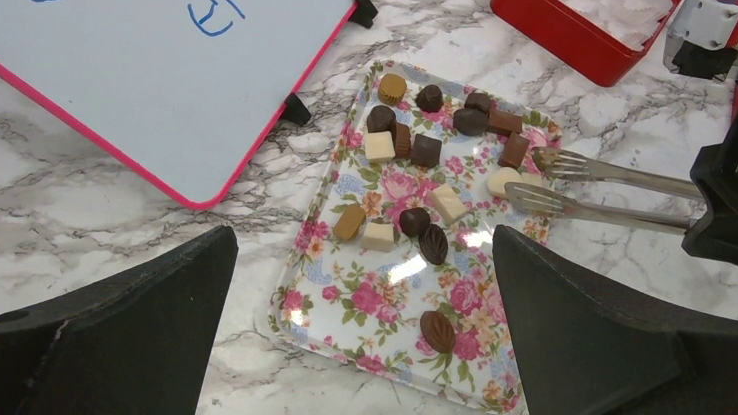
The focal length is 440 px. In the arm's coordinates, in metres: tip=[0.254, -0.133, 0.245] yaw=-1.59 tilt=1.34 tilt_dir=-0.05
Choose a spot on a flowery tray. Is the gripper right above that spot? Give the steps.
Flowery tray: at (352, 299)
Where the gripper would land: (332, 328)
Gap right in the picture ≈ 0.015 m
Gap up in the picture ≈ 0.024 m
Picture right, in the arm's axes = (cos(yaw), sin(yaw)) = (cos(-1.59), sin(-1.59)) = (-0.019, -1.000)
Picture up, in the arm's axes = (-sin(yaw), cos(yaw)) = (1.000, -0.019)
Move = gap right × picture right + gap up × picture up = 0.015 × (-0.019, -1.000) + 0.024 × (1.000, -0.019) = (0.024, -0.015) m
Target = tip + move = (0.254, -0.133) + (0.024, -0.015) = (0.278, -0.148) m
Length of the move = √(0.024² + (-0.015)²) = 0.028 m
Lined up (within 0.02 m)? 0.028 ≥ 0.02, so no
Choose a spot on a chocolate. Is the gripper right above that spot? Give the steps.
Chocolate: at (469, 119)
Where the gripper would land: (332, 328)
Gap right in the picture ≈ 0.125 m
Gap up in the picture ≈ 0.198 m
Picture right, in the arm's axes = (cos(yaw), sin(yaw)) = (cos(-1.59), sin(-1.59)) = (-0.019, -1.000)
Picture up, in the arm's axes = (-sin(yaw), cos(yaw)) = (1.000, -0.019)
Move = gap right × picture right + gap up × picture up = 0.125 × (-0.019, -1.000) + 0.198 × (1.000, -0.019) = (0.196, -0.129) m
Target = tip + move = (0.254, -0.133) + (0.196, -0.129) = (0.450, -0.262) m
Length of the move = √(0.196² + (-0.129)²) = 0.235 m
Lined up (within 0.02 m)? 0.235 ≥ 0.02, so no
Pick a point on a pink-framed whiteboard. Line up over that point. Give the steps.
Pink-framed whiteboard: at (157, 35)
Where the gripper would land: (332, 328)
Gap right in the picture ≈ -0.143 m
Gap up in the picture ≈ 0.187 m
Picture right, in the arm's axes = (cos(yaw), sin(yaw)) = (cos(-1.59), sin(-1.59)) = (-0.019, -1.000)
Picture up, in the arm's axes = (-sin(yaw), cos(yaw)) = (1.000, -0.019)
Move = gap right × picture right + gap up × picture up = -0.143 × (-0.019, -1.000) + 0.187 × (1.000, -0.019) = (0.190, 0.139) m
Target = tip + move = (0.254, -0.133) + (0.190, 0.139) = (0.444, 0.006) m
Length of the move = √(0.190² + 0.139²) = 0.235 m
Lined up to begin with (within 0.02 m)? 0.235 ≥ 0.02, so no
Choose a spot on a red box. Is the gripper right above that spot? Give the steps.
Red box: at (525, 5)
Where the gripper would land: (332, 328)
Gap right in the picture ≈ 0.202 m
Gap up in the picture ≈ 0.353 m
Picture right, in the arm's axes = (cos(yaw), sin(yaw)) = (cos(-1.59), sin(-1.59)) = (-0.019, -1.000)
Picture up, in the arm's axes = (-sin(yaw), cos(yaw)) = (1.000, -0.019)
Move = gap right × picture right + gap up × picture up = 0.202 × (-0.019, -1.000) + 0.353 × (1.000, -0.019) = (0.349, -0.209) m
Target = tip + move = (0.254, -0.133) + (0.349, -0.209) = (0.603, -0.342) m
Length of the move = √(0.349² + (-0.209)²) = 0.407 m
Lined up (within 0.02 m)? 0.407 ≥ 0.02, so no
